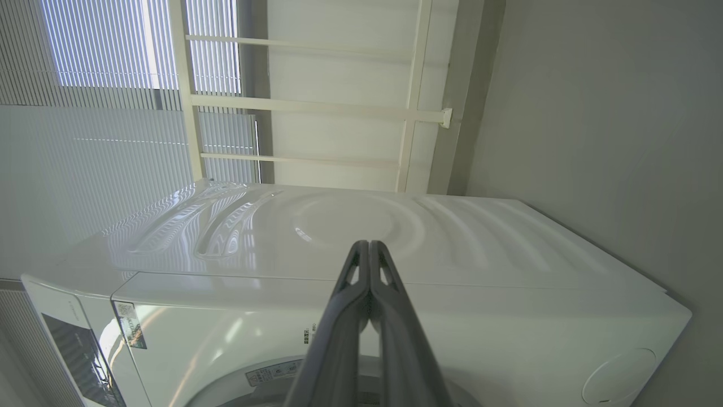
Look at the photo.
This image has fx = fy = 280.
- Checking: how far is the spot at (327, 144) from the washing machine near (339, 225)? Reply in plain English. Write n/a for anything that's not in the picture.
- As the crow flies, the spot at (327, 144) to the washing machine near (339, 225) is 63.3 cm.
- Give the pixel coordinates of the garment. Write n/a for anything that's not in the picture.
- n/a
